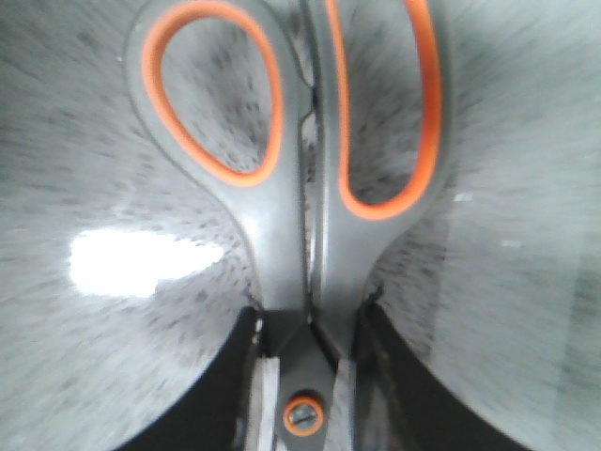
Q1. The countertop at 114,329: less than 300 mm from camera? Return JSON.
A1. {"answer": true}

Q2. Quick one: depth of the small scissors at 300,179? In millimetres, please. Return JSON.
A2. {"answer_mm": 100}

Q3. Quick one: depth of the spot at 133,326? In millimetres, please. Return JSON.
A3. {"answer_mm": 162}

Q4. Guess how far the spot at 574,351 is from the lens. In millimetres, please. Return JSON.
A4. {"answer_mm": 172}

